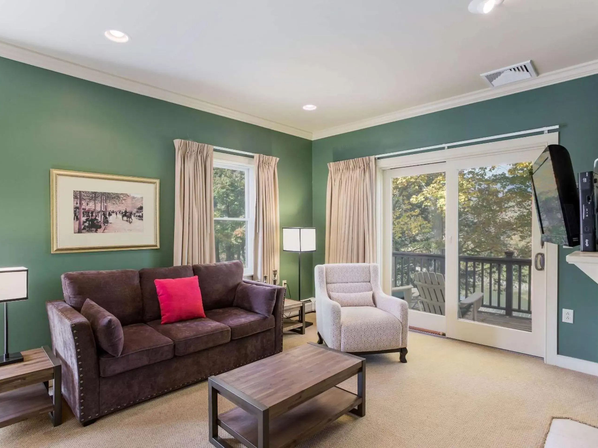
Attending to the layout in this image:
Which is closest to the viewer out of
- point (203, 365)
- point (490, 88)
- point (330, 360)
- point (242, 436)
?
point (242, 436)

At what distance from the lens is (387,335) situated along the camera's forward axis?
3222 millimetres

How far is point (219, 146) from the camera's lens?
160 inches

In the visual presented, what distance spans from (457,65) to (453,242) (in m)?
1.85

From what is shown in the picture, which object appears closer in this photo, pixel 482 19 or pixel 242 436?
pixel 242 436

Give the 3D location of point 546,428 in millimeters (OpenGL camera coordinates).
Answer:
(1562, -1293, -2232)

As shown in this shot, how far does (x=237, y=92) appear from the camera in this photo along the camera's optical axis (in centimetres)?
361

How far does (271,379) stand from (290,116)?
3.28 meters

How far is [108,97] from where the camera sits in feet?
10.5

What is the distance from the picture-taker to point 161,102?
3567 mm

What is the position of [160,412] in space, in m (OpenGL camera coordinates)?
(-0.96, -1.31, -2.40)

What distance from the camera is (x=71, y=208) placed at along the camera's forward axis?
9.72ft

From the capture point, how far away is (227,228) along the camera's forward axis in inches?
168

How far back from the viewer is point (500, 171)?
11.9 feet

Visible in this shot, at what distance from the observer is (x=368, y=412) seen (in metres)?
2.42

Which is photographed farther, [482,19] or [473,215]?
[473,215]

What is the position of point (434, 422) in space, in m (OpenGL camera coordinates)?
(0.89, -1.30, -2.30)

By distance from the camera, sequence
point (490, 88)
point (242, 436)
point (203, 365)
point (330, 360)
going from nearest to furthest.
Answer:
point (242, 436)
point (330, 360)
point (203, 365)
point (490, 88)

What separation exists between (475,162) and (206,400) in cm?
345

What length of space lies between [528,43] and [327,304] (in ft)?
8.80

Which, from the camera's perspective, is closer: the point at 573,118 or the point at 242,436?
the point at 242,436

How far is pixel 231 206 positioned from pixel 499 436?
11.0 feet

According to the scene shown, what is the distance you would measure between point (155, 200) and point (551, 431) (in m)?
3.61
